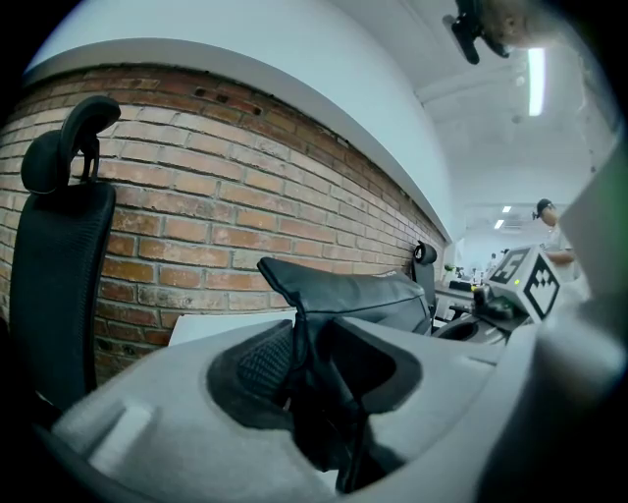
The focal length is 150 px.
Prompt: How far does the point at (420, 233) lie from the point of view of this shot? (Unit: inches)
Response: around 46.2 inches

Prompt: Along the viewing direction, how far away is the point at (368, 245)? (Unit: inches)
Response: around 27.4 inches

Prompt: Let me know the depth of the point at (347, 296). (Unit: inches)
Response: around 4.9 inches

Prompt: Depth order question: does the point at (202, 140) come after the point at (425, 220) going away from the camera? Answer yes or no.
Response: no

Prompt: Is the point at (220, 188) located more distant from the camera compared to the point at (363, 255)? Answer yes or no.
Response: no

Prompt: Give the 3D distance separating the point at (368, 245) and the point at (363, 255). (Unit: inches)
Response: around 2.5 inches

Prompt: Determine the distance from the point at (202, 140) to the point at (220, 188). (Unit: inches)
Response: around 5.7 inches

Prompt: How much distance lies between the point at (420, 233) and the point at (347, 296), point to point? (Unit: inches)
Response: around 55.8 inches

